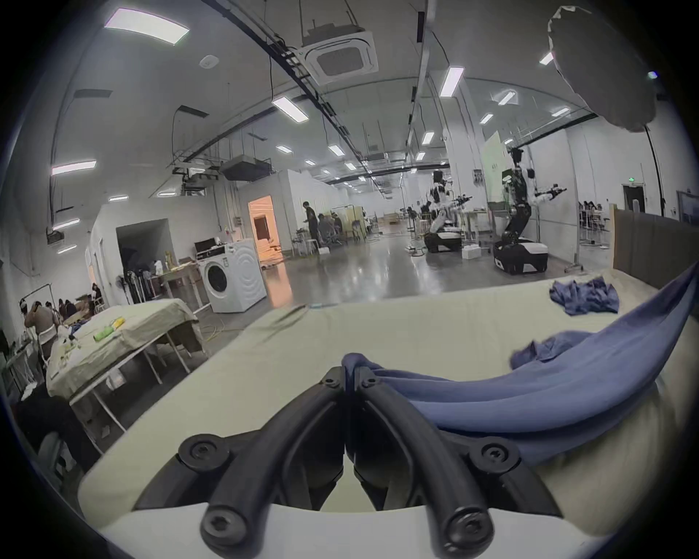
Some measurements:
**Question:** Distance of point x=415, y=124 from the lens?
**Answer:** 595 centimeters.

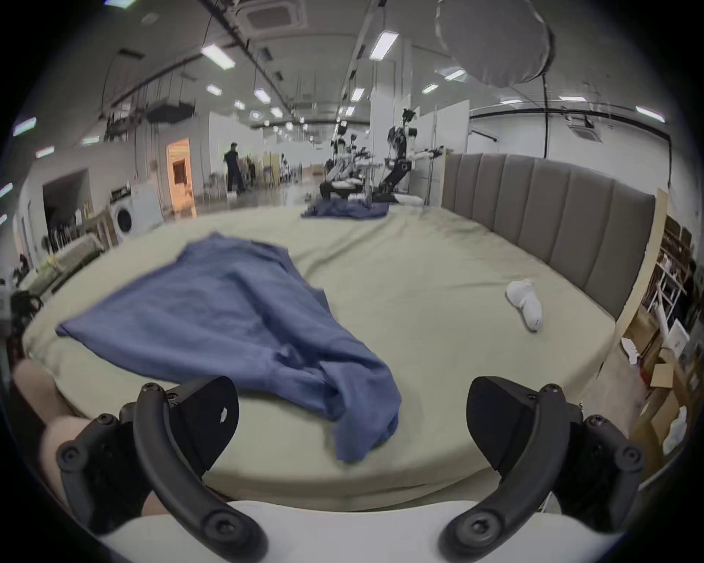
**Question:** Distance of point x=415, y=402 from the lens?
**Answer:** 18 centimeters.

